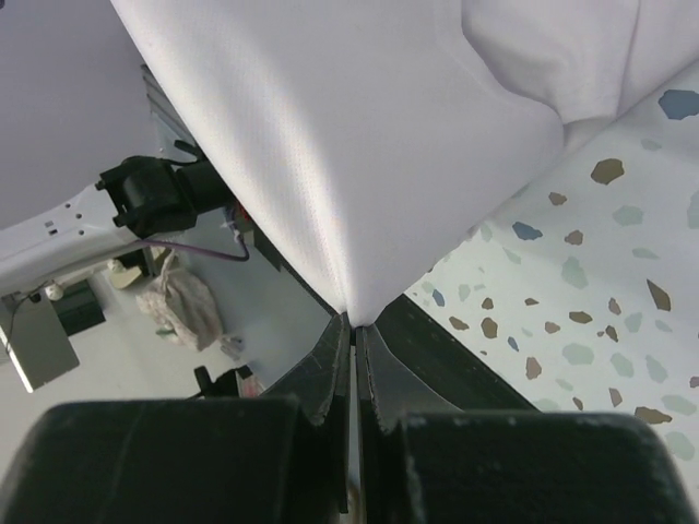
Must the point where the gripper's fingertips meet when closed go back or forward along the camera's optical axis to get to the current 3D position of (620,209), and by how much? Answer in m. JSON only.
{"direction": "forward", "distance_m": 0.066}

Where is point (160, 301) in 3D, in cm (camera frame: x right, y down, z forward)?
(-37.8, 6.3, 81.5)

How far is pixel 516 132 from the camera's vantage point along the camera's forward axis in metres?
0.173

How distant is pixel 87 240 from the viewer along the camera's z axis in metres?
0.473

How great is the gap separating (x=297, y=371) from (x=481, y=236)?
0.229 m

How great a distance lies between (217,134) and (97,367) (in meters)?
3.395

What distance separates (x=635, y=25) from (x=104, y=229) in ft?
1.628

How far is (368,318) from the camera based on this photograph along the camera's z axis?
0.133 metres

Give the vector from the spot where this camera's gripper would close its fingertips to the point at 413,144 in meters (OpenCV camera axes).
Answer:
(0.022, -0.064, 0.010)

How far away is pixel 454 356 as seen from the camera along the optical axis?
0.362 m

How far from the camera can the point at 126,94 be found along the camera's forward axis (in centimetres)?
69.6

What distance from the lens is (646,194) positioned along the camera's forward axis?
0.204 m

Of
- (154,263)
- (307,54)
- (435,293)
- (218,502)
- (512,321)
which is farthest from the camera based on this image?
(154,263)

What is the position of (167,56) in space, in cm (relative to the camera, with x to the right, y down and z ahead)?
(-7.1, -8.0, 15.9)

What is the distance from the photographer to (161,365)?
121.70 inches

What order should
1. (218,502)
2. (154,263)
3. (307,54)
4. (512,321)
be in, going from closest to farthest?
(218,502)
(307,54)
(512,321)
(154,263)

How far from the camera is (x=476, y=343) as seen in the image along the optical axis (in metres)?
0.339

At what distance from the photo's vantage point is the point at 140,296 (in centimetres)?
84.4

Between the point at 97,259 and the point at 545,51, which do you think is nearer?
the point at 545,51

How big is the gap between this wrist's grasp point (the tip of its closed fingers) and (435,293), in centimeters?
21.5

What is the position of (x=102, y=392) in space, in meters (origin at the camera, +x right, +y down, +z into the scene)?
(-1.741, 0.841, 2.889)

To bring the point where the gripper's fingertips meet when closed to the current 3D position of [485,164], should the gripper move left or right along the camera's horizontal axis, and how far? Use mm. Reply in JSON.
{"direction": "right", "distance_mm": 51}

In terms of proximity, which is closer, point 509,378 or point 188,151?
point 509,378

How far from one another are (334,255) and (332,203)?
0.017m

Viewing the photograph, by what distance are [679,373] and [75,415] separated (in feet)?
0.903

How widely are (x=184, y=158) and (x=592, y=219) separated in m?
0.649
